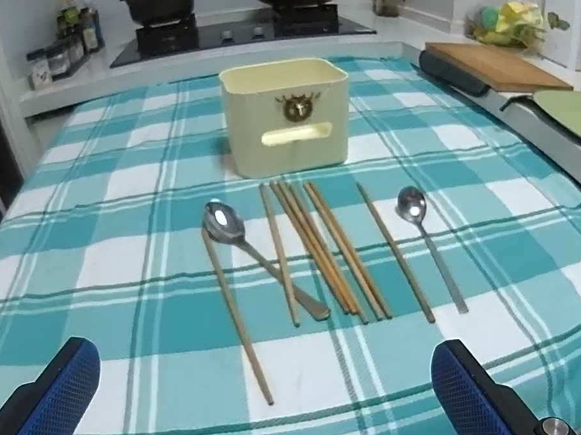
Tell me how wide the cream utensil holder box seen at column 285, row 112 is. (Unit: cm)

16.3 cm.

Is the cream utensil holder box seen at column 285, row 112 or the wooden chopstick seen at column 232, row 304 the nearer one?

The wooden chopstick.

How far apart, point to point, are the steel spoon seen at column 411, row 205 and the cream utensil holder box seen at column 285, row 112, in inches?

7.6 in.

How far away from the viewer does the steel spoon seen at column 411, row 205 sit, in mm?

435 mm.

